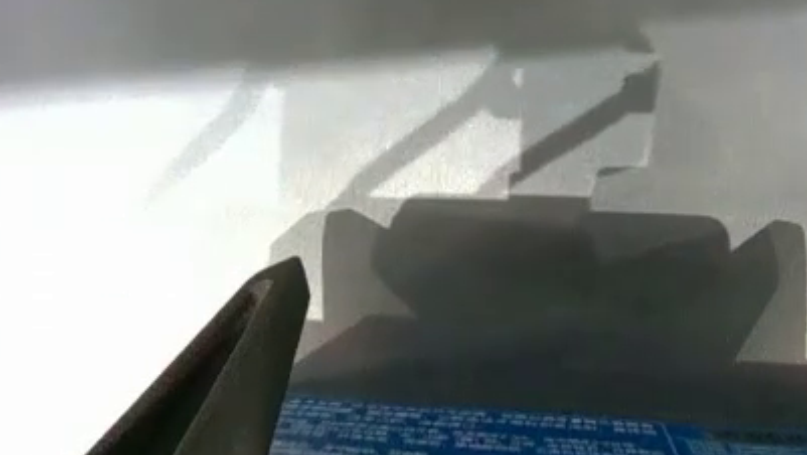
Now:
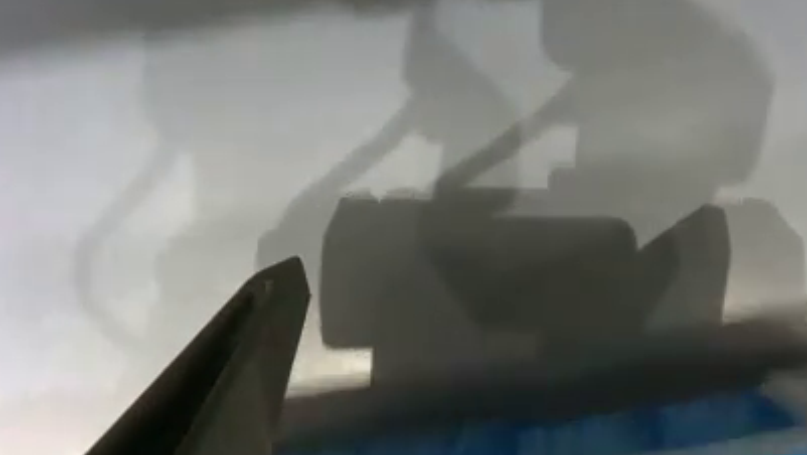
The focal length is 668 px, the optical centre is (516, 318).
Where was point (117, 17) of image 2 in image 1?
[236, 37]
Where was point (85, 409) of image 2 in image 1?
hidden
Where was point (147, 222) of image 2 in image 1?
[250, 265]
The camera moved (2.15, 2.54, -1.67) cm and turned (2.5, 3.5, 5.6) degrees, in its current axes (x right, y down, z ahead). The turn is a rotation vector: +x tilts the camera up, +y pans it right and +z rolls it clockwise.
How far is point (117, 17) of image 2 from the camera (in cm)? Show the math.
Same point in image 1: (236, 37)
Lens distortion: small
Without the rotation = (236, 37) rotated by (-2.5, -3.5, -5.6) degrees = (167, 94)
Disparity in y = 94 - 17 = 77 px
Pixels from centre = 94 - 318 = -224 px
Depth = (focal length · move down - pixels from centre · move ahead) / disparity = (668 · 2.54 - (-224) · (-1.67)) / 77 = (1696.72 - 374.08) / 77 = 1322.64 / 77 = 17.2 cm
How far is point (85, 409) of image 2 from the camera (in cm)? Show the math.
Same point in image 1: hidden, so can't triangulate
Depth by eye ≈ 17.1 cm
